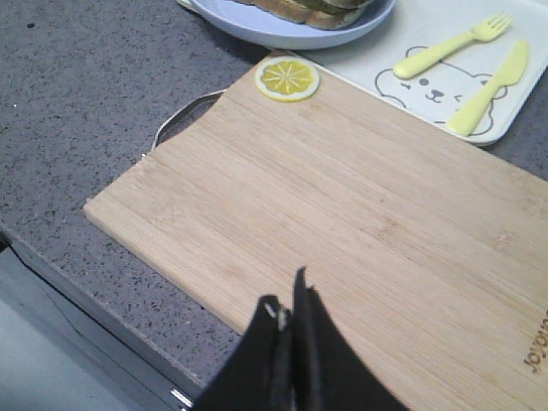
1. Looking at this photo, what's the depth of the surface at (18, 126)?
42.9 cm.
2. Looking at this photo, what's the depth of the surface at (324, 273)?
33.9 cm.
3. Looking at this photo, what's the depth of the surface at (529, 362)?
30.8 cm.
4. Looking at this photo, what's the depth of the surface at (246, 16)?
50.5 cm.
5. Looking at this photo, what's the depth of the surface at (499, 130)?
43.3 cm.
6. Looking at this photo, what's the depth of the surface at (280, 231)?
35.8 cm.
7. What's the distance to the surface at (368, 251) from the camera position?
35.0 cm.
